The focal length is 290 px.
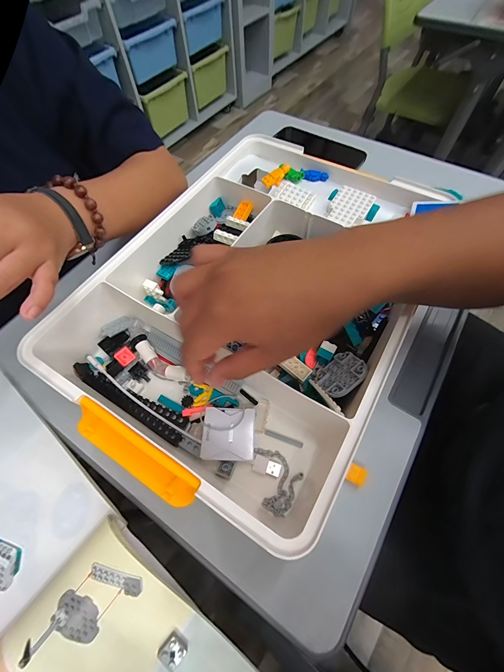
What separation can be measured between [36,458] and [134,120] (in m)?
0.42

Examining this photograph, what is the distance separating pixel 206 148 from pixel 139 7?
1.968 ft

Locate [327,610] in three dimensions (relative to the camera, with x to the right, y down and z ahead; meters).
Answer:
(0.062, 0.226, 0.238)

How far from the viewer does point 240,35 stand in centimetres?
137.0

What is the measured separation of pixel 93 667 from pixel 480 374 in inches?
22.10

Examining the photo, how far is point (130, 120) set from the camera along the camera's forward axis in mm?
375

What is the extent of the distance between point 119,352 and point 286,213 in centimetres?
26.4

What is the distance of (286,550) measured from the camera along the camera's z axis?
191 millimetres

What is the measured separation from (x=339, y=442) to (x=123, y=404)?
0.22 meters

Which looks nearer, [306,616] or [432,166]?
[306,616]

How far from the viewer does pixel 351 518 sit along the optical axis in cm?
27.2

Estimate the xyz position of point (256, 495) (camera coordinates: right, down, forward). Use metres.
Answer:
(0.004, 0.146, 0.266)

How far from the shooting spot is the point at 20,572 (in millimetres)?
247

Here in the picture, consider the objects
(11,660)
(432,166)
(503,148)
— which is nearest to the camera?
(11,660)

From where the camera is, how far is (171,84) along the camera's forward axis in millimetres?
1327

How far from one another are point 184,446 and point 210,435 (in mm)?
29

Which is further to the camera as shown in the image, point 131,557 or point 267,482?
point 267,482

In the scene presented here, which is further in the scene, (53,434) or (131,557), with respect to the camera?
(53,434)

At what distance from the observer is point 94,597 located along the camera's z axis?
0.21 metres

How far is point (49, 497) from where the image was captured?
27.7 centimetres

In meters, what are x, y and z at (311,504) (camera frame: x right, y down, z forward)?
(0.054, 0.154, 0.263)

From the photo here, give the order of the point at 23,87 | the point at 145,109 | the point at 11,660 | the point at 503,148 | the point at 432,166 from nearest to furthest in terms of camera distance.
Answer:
1. the point at 11,660
2. the point at 23,87
3. the point at 432,166
4. the point at 503,148
5. the point at 145,109

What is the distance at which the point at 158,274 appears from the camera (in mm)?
366
